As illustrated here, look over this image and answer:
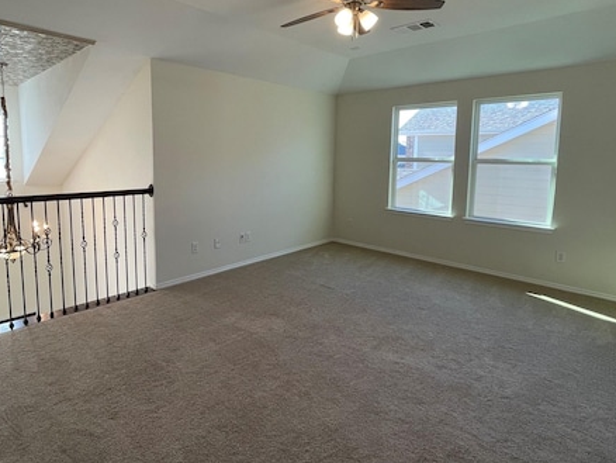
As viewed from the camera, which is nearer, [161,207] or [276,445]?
[276,445]

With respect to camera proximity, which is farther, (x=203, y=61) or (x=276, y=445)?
(x=203, y=61)

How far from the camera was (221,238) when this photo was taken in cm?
471

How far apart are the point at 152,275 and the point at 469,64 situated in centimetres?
446

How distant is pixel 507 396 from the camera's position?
2.59m

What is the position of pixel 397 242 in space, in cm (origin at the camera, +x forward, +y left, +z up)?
(578, -131, -12)

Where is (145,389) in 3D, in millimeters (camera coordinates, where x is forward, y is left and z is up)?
(2418, 1058, -995)

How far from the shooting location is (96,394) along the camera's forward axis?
234 centimetres

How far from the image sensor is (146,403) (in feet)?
7.52

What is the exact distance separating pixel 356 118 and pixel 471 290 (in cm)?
306

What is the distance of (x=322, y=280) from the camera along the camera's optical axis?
4549 mm

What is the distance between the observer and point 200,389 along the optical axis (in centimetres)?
245

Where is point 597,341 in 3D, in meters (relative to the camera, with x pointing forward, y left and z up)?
(3.36, -2.33, -0.86)

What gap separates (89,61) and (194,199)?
1813 millimetres

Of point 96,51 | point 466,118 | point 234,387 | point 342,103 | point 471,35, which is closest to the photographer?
point 234,387

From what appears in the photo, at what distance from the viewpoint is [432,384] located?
8.70ft

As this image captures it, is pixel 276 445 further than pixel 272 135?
No

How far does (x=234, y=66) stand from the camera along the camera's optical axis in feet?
13.9

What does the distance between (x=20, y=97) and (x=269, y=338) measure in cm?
581

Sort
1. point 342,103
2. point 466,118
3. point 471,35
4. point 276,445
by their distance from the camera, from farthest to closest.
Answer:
point 342,103 > point 466,118 > point 471,35 > point 276,445

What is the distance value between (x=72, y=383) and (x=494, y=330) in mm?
3322

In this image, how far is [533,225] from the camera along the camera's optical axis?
4.63m

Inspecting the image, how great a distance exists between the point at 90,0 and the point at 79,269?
4.50 m
